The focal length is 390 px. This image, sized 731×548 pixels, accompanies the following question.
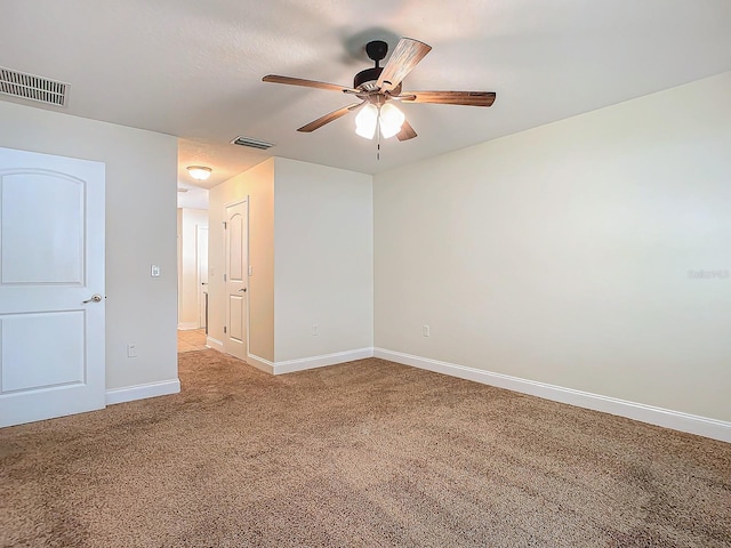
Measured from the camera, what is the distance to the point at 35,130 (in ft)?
10.3

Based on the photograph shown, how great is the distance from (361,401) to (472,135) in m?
2.75

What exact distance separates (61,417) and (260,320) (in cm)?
204

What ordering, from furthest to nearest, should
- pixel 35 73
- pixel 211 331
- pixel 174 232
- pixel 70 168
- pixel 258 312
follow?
pixel 211 331, pixel 258 312, pixel 174 232, pixel 70 168, pixel 35 73

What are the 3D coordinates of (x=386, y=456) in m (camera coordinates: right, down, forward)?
(0.13, 1.15, 2.46)

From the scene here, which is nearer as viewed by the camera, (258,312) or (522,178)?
(522,178)

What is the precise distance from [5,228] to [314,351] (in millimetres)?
3064

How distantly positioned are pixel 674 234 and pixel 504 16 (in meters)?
2.07

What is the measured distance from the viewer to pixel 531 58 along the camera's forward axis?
2.43 meters

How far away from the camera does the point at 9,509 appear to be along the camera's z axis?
1.89 meters

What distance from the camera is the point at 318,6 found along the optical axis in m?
1.93

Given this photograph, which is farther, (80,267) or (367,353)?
(367,353)

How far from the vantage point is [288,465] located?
7.68 feet

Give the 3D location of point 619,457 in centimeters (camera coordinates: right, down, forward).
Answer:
(160, 115, 244)

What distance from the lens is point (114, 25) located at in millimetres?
2078

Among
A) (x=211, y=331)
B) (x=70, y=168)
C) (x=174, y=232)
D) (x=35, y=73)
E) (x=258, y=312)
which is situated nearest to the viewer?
(x=35, y=73)

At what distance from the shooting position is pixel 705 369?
274 cm

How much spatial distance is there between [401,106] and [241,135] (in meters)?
1.61

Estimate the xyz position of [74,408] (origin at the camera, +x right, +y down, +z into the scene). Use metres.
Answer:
(-2.38, 1.10, 3.19)

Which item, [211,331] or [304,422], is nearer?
[304,422]

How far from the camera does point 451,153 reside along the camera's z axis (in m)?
4.35

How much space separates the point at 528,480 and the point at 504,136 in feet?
10.0

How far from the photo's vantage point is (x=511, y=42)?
7.40ft
